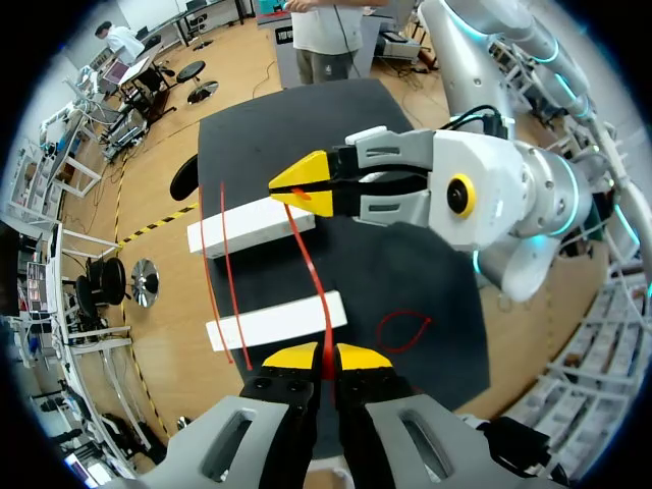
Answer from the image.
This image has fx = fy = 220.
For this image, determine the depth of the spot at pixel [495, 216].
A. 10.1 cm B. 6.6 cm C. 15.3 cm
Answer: A
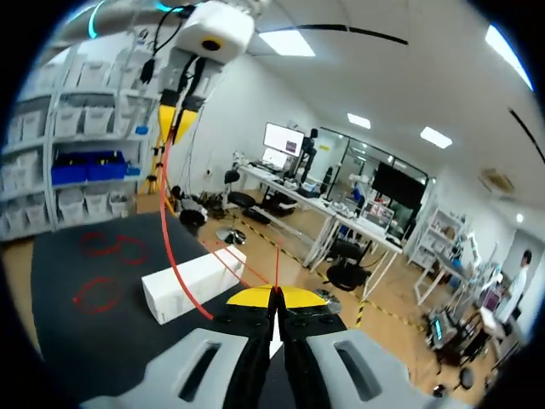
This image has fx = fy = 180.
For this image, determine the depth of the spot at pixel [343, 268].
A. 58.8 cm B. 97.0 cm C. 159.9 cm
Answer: C
